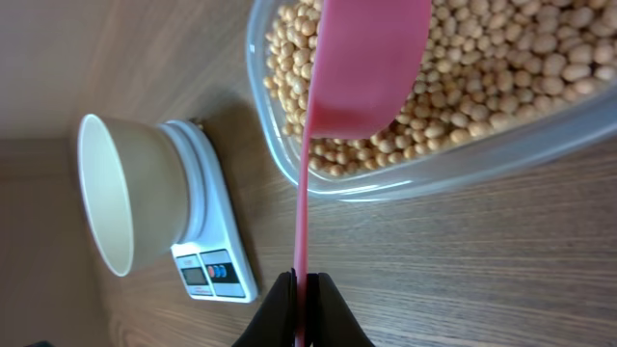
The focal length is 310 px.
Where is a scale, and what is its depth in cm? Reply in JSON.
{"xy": [210, 259], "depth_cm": 34.8}
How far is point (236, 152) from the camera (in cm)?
32.0
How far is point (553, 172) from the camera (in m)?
0.144
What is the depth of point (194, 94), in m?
0.363
